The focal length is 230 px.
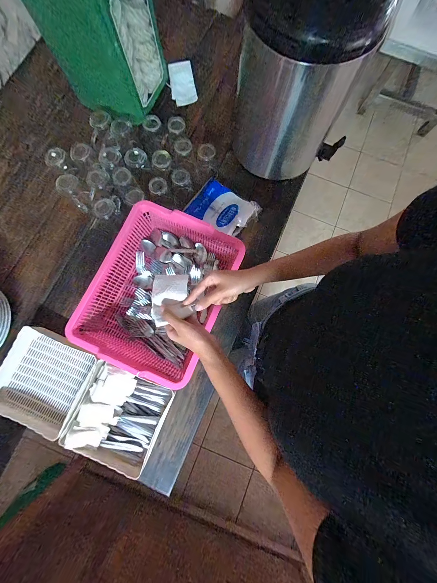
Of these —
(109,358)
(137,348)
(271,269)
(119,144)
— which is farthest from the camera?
(119,144)

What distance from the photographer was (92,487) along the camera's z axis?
0.979 m

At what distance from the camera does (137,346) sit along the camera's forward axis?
631mm

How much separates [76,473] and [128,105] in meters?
1.434

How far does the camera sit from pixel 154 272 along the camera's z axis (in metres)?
0.658

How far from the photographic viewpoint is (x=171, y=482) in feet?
1.942

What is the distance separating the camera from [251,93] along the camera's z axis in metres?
0.483

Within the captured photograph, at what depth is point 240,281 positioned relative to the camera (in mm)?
431

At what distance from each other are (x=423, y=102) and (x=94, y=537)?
2709 millimetres

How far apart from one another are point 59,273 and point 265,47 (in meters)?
0.720

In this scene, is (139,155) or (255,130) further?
(139,155)

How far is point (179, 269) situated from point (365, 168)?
1597 millimetres

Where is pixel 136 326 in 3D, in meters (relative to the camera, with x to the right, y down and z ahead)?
(-0.218, 0.094, 0.619)

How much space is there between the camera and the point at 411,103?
56.72 inches

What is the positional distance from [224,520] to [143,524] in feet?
1.213

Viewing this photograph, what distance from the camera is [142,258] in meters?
0.652

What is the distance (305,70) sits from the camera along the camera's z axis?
387mm

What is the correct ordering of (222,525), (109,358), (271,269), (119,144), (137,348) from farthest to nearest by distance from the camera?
(222,525) > (119,144) > (137,348) > (109,358) > (271,269)

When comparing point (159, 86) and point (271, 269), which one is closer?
point (271, 269)

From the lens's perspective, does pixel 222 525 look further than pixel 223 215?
Yes

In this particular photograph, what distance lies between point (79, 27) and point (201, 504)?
1723mm

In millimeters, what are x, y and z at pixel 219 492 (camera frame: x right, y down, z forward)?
(4, 967, 1119)

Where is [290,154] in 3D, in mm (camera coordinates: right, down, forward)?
(182, -348, 590)
